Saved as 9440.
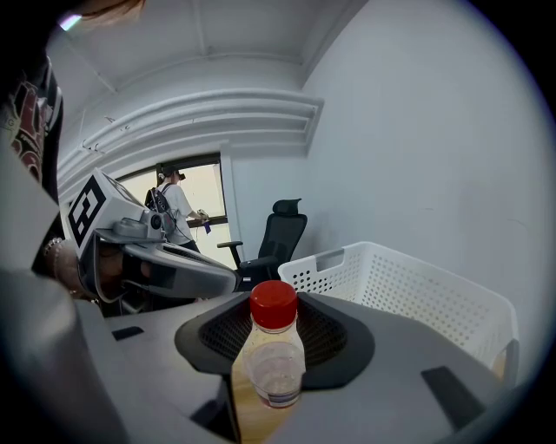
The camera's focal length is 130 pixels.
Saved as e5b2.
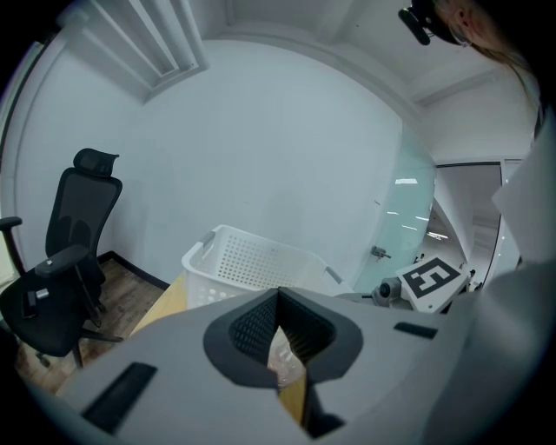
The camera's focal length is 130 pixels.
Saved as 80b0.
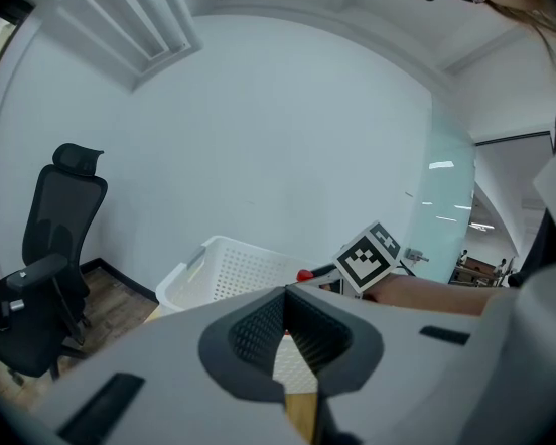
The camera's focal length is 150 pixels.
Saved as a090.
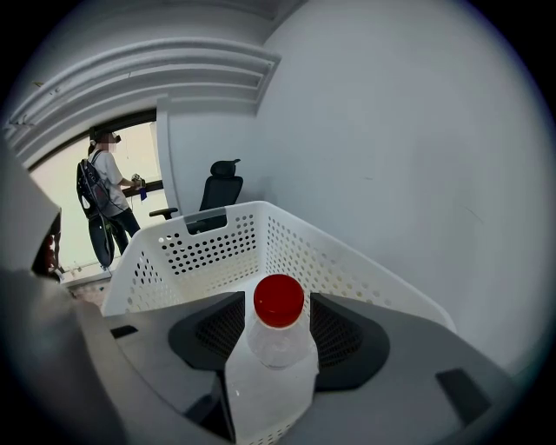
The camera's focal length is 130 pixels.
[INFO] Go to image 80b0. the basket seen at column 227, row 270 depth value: 0.404 m.
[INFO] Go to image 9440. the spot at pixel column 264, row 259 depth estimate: 0.809 m.
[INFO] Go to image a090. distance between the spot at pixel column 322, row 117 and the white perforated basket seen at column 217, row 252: 0.863 m.
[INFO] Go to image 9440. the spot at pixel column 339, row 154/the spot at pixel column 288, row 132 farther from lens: The spot at pixel column 288, row 132.
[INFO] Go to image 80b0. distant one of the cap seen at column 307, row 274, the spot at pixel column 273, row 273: The spot at pixel column 273, row 273.
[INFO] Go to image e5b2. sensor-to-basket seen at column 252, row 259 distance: 0.435 m.
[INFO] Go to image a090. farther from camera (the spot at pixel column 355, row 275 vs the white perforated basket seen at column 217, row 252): The white perforated basket seen at column 217, row 252.
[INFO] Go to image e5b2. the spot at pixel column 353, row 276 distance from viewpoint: 1.145 m.
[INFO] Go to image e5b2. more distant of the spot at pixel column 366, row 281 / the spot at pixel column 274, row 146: The spot at pixel column 366, row 281.
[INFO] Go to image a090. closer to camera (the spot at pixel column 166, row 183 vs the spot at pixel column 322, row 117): The spot at pixel column 322, row 117.
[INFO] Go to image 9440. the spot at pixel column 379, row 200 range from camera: 0.722 m.
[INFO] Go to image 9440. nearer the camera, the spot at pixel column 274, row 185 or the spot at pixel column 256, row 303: The spot at pixel column 256, row 303.
